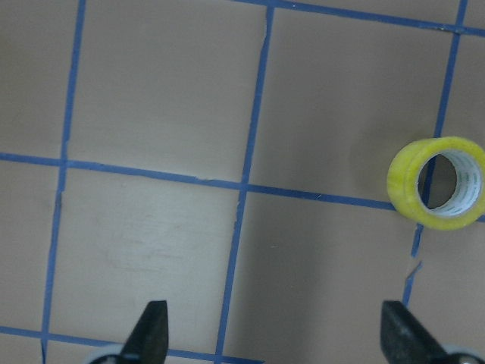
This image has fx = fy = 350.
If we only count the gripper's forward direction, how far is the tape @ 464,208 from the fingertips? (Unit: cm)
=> 27.7 cm in the pointing direction.
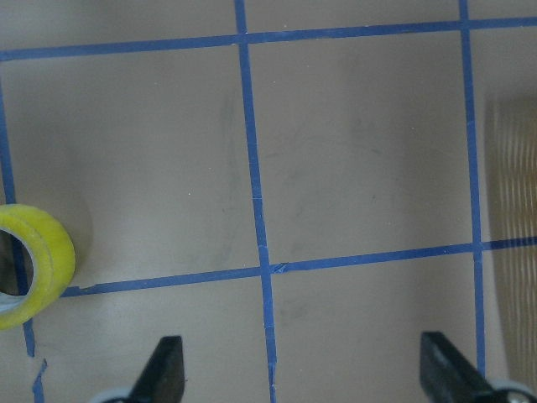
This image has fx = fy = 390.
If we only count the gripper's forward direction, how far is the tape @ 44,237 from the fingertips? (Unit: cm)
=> 19.1 cm in the pointing direction.
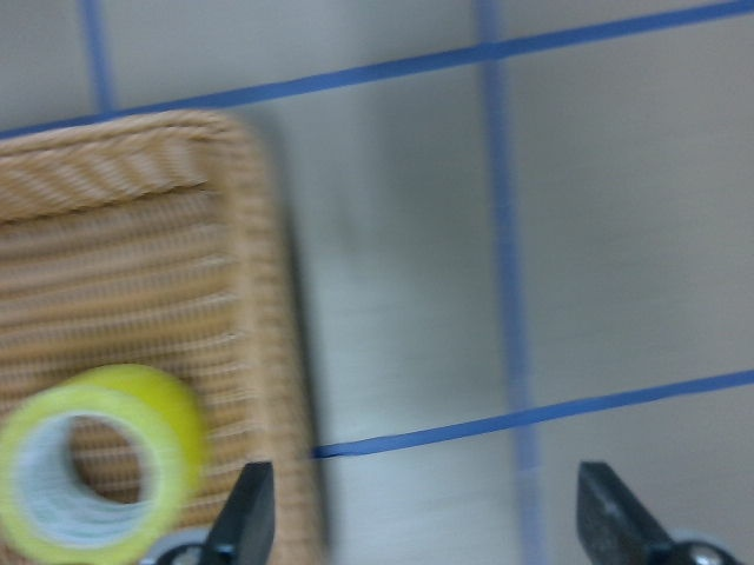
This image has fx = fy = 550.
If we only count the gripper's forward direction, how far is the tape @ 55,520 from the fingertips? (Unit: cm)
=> 13.7 cm in the pointing direction.
